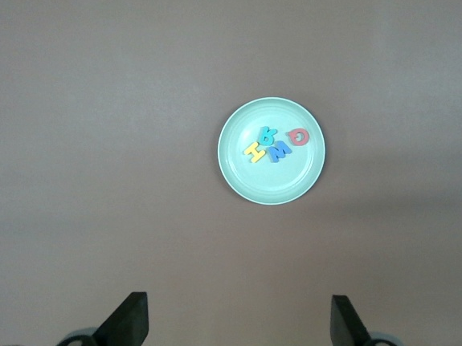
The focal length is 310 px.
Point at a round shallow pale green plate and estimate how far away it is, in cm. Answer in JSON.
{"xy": [233, 169], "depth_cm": 60.1}
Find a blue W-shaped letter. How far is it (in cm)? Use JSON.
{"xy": [280, 148], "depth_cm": 59.5}
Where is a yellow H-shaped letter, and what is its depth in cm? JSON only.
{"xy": [254, 148], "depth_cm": 59.3}
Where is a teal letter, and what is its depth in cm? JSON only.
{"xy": [269, 136], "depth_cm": 58.8}
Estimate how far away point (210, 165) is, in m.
0.61
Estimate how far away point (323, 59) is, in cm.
56.9
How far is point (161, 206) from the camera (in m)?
0.63
